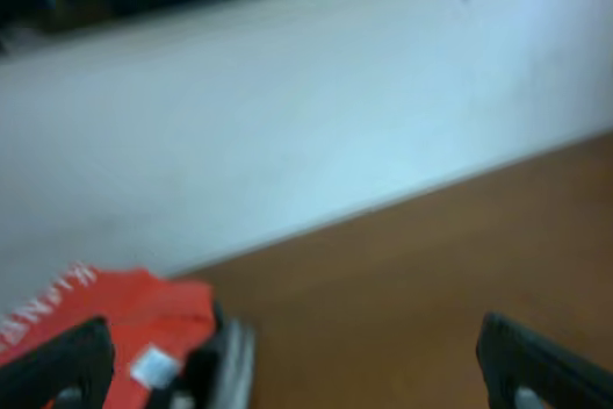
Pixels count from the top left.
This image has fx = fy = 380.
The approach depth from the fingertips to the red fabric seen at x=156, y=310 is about 9.1 inches.
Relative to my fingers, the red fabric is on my left.
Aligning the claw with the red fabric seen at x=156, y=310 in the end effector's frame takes 5.9 inches left and 8.1 inches down.
